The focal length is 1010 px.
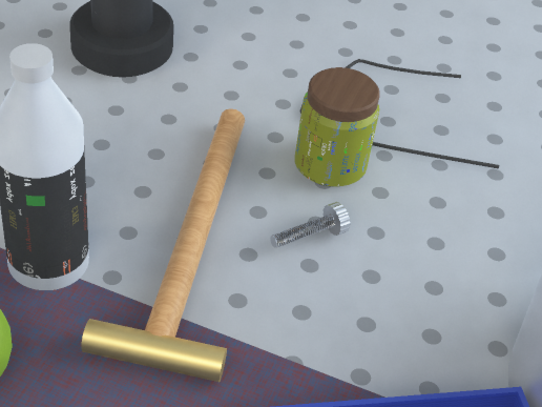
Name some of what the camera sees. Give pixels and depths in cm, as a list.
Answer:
- jar (337,126): 89.8 cm
- bottle (41,175): 73.9 cm
- hammer (178,280): 81.8 cm
- bolt (329,221): 89.4 cm

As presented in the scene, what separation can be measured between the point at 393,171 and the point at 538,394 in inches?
11.60

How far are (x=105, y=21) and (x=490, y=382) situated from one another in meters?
0.52

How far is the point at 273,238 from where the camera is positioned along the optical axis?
873 millimetres

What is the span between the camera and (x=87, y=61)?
1.04m

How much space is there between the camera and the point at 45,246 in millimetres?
792

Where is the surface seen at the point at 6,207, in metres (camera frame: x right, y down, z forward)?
(-0.206, 0.003, 0.775)

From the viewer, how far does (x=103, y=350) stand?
0.77 metres

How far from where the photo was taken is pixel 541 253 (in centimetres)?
91.7

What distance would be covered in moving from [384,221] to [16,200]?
34.3 cm

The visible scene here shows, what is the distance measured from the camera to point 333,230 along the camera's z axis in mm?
905

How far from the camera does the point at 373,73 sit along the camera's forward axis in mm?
1090

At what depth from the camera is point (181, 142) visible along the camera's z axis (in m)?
0.98

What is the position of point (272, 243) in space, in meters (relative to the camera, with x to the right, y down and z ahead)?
(0.001, 0.035, 0.878)
